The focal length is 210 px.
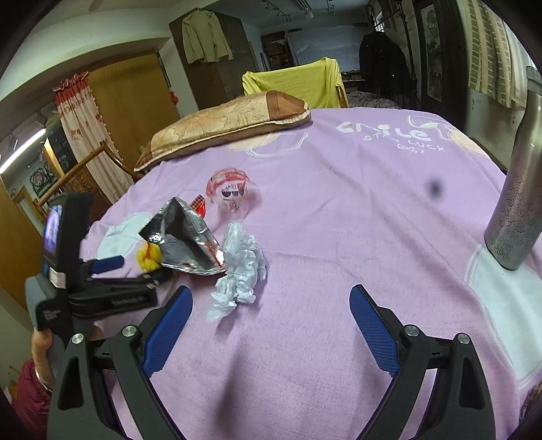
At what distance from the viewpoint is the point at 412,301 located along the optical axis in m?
0.139

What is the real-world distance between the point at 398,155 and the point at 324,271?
272 millimetres

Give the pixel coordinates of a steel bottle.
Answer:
[518,203]

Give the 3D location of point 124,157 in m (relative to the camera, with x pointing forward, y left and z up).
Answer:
(1.564, 1.427, 0.709)

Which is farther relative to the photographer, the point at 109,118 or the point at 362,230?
the point at 109,118

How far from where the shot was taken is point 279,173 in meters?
0.343

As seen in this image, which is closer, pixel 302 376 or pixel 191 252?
pixel 302 376

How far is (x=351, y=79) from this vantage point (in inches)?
126.79

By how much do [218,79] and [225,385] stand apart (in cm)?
251.0

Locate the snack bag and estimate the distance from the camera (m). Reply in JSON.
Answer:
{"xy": [183, 240], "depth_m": 0.175}

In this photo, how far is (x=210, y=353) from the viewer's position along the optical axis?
0.152 meters

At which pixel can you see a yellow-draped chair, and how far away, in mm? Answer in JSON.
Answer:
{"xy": [298, 81], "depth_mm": 965}

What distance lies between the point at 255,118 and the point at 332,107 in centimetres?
73.7

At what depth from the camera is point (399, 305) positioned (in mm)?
141

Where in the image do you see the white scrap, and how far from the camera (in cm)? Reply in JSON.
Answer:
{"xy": [241, 264], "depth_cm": 17.3}

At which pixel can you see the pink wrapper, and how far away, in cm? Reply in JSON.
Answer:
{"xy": [230, 190], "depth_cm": 26.1}

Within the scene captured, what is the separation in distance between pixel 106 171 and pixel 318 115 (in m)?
1.846

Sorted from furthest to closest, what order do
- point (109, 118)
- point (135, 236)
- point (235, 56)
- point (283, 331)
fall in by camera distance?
point (235, 56), point (109, 118), point (135, 236), point (283, 331)

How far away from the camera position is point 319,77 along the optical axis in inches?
36.44

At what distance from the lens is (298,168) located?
340mm

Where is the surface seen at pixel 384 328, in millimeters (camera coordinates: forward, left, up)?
(71, -47, -41)

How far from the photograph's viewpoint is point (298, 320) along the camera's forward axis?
159 millimetres
